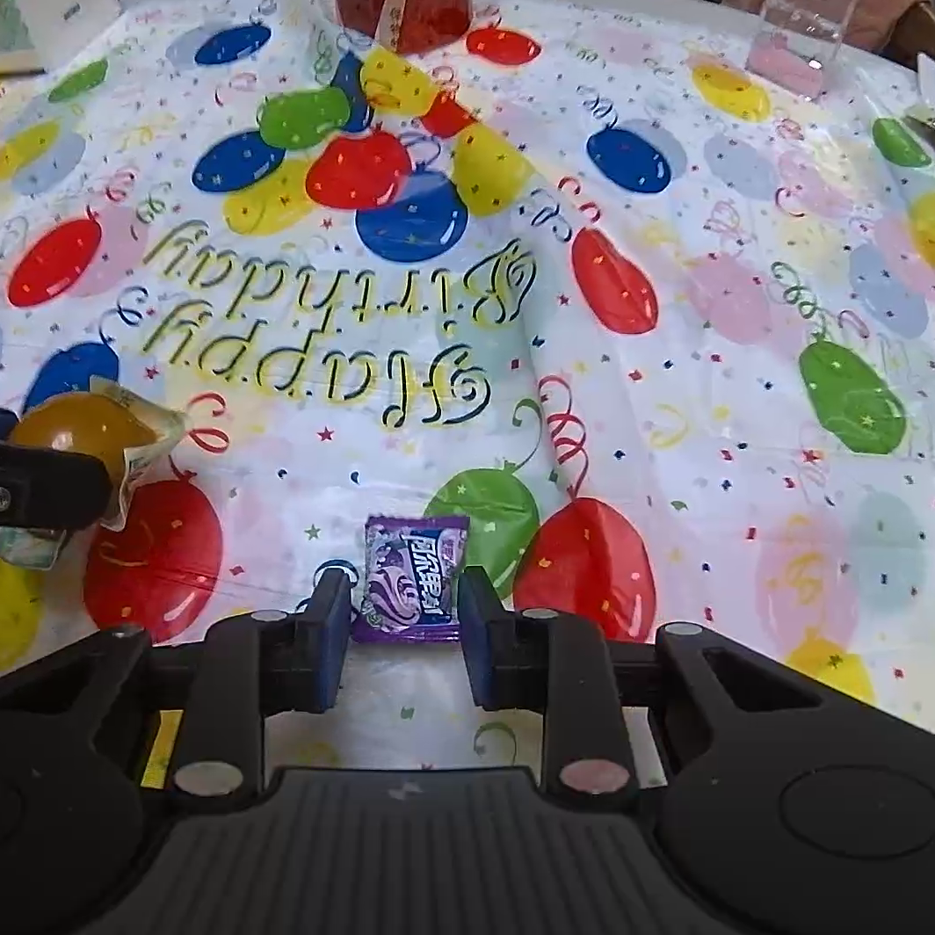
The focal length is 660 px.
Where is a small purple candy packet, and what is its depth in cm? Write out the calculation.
Location: (409, 578)
Edges: (404, 642), (417, 517)
Apparent size = √((417 − 404)² + (642 − 517)²) = 126 px
Actual size ≈ 3.0 cm
Depth = focal length × actual size ÷ apparent size = 660 × 3.0 ÷ 126 = 15.7 cm
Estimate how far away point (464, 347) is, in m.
0.21
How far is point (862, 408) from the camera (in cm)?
19.2
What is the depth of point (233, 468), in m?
0.19
